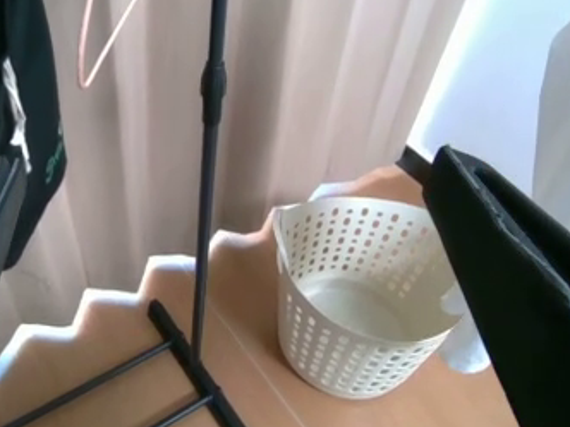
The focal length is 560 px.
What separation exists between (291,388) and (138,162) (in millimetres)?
650

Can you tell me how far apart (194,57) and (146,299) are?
67.9cm

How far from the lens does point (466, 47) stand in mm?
1609

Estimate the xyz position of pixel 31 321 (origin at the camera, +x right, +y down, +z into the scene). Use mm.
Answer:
(-608, 262, 1290)

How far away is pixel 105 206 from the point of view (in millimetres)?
1173

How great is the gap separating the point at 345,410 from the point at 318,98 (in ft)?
2.432

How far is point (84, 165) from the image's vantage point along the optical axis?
106.1 cm

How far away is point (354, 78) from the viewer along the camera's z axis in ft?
4.814

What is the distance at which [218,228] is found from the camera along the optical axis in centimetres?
155.1

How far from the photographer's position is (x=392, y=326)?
148.7 centimetres

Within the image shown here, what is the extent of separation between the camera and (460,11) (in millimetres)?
1549

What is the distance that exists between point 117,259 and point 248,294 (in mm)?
381

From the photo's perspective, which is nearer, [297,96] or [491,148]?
[297,96]

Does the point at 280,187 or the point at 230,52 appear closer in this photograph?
the point at 230,52

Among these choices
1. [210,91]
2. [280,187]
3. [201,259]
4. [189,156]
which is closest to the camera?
[210,91]

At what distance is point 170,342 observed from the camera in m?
1.367

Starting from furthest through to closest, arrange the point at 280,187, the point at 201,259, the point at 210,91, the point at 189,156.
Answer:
the point at 280,187 → the point at 189,156 → the point at 201,259 → the point at 210,91

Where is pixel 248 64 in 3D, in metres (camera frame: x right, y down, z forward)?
(-0.080, -0.314, 1.184)

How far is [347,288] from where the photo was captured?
5.050 ft

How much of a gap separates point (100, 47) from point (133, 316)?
0.764 meters

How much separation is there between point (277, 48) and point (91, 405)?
2.933 ft

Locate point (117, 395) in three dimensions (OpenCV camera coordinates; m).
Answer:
(-0.387, 0.421, 1.275)

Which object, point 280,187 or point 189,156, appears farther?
point 280,187
